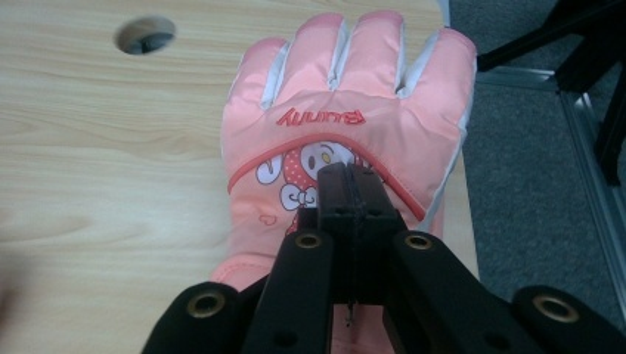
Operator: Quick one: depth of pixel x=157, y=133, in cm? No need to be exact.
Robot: 22 cm.
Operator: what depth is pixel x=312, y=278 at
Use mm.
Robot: 60 mm.
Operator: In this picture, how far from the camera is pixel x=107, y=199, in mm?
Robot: 194 mm.
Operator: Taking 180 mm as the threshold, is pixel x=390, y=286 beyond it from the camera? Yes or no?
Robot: No.
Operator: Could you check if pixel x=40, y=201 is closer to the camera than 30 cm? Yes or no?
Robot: Yes.
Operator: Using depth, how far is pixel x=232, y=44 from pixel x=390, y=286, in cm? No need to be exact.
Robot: 24 cm.
